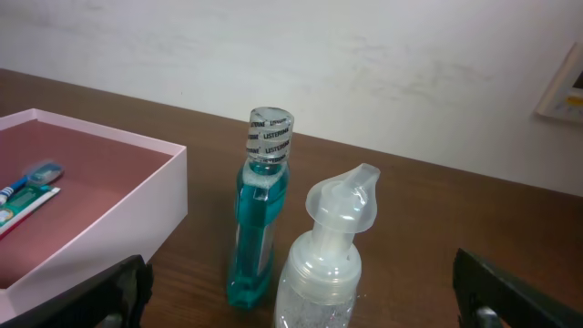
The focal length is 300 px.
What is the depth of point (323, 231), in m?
0.154
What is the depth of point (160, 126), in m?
0.554
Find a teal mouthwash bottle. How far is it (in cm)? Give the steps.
Location: (264, 172)
Edge pixels: (235, 203), (279, 211)
Size in pixels = √((279 - 235)² + (211 - 203)²) = 45 px
Physical size ≈ 3.2 cm
Depth = focal length · physical size / size in pixels = 300 · 3.2 / 45 = 21.3 cm
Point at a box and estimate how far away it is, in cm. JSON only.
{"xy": [107, 220], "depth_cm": 21.3}
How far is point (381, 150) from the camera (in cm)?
61.1
